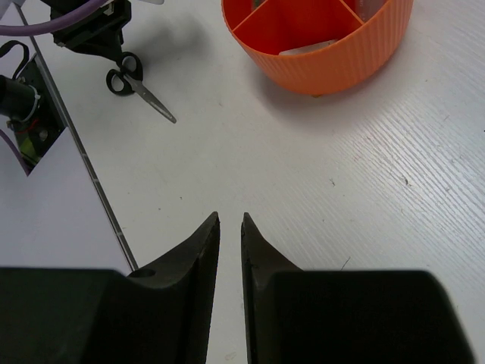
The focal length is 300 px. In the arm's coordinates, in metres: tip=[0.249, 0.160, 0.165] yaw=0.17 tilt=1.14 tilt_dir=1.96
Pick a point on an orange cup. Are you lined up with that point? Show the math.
Orange cup: at (280, 26)
Going straight down, the gripper lands at: (304, 233)
Error right in the image ≈ 0.005 m, after correcting for the viewing angle (in raw pixels, the point is left of the landing spot)
Error up in the image ≈ 0.169 m
Image right, in the arm's axes = (cos(yaw), sin(yaw)) = (cos(0.17), sin(0.17)) = (0.986, 0.169)
Image up, in the arm's axes = (-sin(yaw), cos(yaw)) = (-0.169, 0.986)
Move = error right * image right + error up * image up = 0.005 * (0.986, 0.169) + 0.169 * (-0.169, 0.986) = (-0.024, 0.167) m
New position = tip + move = (0.249, 0.160) + (-0.024, 0.167) = (0.225, 0.327) m
Distance to move = sqrt((-0.024)^2 + 0.167^2) = 0.169 m
Lined up (within 0.02 m)? 0.169 >= 0.02, so no
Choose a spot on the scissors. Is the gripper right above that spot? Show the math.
Scissors: at (130, 73)
Going straight down, the gripper lands at: (304, 233)
Error right in the image ≈ -0.241 m
Error up in the image ≈ 0.227 m
Image right, in the arm's axes = (cos(yaw), sin(yaw)) = (cos(0.17), sin(0.17)) = (0.986, 0.169)
Image up, in the arm's axes = (-sin(yaw), cos(yaw)) = (-0.169, 0.986)
Move = error right * image right + error up * image up = -0.241 * (0.986, 0.169) + 0.227 * (-0.169, 0.986) = (-0.276, 0.183) m
New position = tip + move = (0.249, 0.160) + (-0.276, 0.183) = (-0.027, 0.343) m
Distance to move = sqrt((-0.276)^2 + 0.183^2) = 0.331 m
Lined up (within 0.02 m)? 0.331 >= 0.02, so no
